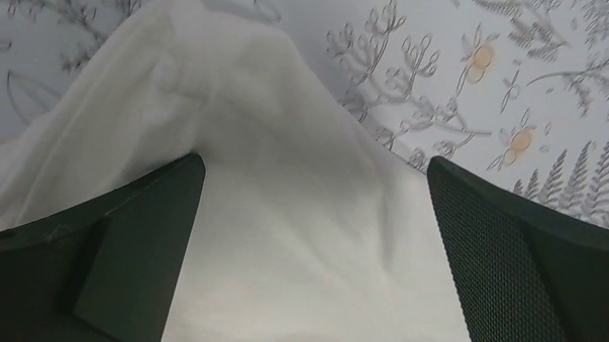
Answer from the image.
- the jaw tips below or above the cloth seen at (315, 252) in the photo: above
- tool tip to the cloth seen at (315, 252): 1.8 inches
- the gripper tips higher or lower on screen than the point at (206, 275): higher
